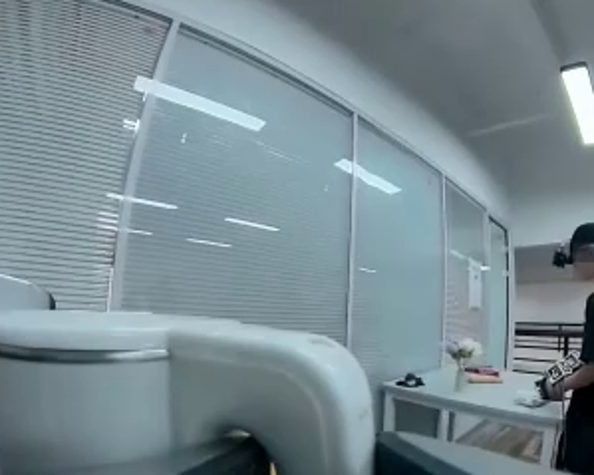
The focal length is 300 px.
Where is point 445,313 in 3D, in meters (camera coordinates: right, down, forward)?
(1.140, 0.564, 2.070)

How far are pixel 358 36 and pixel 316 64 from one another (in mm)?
575

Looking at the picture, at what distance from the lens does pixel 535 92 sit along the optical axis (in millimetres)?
2404

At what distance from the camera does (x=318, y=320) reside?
137.0 centimetres

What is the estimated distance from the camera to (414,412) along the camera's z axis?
1.694 meters

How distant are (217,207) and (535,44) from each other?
2888 millimetres

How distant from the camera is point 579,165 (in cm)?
278.7

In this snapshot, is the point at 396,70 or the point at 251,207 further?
the point at 396,70

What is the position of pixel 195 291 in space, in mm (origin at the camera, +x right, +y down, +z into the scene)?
(-374, 191, 1069)

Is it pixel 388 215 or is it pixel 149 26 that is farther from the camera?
pixel 388 215

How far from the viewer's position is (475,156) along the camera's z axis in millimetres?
2807

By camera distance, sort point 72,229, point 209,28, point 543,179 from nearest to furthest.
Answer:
point 72,229
point 209,28
point 543,179

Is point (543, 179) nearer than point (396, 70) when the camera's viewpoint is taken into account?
No

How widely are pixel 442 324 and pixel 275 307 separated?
1.458 m

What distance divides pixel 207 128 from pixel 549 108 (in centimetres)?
346.7

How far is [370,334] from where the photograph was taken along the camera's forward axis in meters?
1.558

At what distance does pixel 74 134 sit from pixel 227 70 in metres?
0.688

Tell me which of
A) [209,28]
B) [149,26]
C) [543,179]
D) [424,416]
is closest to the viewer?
[149,26]

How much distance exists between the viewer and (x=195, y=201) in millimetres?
1117

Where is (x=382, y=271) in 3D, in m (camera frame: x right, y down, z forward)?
(0.495, 0.192, 1.683)

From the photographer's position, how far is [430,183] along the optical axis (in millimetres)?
2137

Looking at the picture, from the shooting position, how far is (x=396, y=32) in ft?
7.169

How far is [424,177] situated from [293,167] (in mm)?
1180
